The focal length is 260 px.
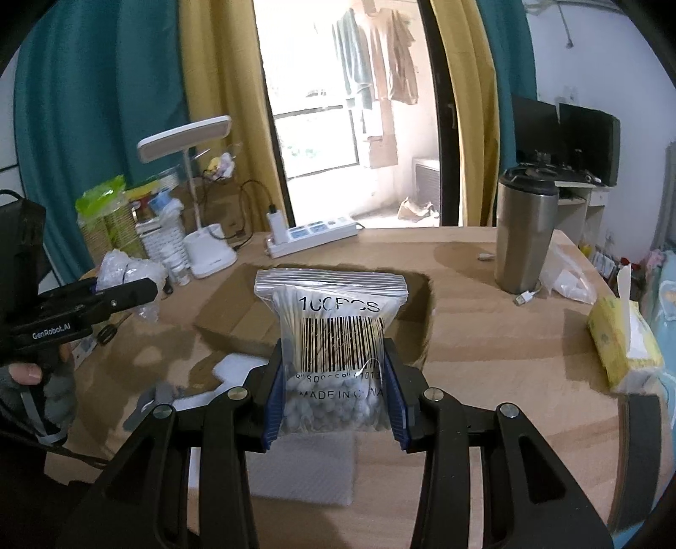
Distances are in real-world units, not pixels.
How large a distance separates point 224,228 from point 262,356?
442 mm

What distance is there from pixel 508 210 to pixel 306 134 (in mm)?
2253

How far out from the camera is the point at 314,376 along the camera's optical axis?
9.5 cm

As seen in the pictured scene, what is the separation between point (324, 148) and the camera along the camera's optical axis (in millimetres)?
2227

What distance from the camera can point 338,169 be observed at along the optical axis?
2.316m

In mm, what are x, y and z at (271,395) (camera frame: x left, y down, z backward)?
(20, 38, -76)

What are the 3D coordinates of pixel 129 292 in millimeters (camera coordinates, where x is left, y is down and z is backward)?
(150, 12, -146)

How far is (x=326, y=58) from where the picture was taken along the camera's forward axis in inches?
54.17

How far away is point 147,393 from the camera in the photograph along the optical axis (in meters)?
0.235

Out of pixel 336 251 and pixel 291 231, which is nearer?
pixel 336 251

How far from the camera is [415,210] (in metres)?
2.330

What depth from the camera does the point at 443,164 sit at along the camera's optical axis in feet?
3.615

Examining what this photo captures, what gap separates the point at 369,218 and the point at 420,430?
8.455 feet

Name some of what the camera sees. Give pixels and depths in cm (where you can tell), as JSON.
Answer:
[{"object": "yellow tissue pack", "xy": [621, 338]}, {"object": "steel tumbler", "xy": [524, 237], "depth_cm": 26.0}]

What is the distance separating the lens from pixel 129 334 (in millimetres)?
362

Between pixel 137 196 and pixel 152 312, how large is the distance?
423mm

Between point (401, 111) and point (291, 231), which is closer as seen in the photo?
point (291, 231)
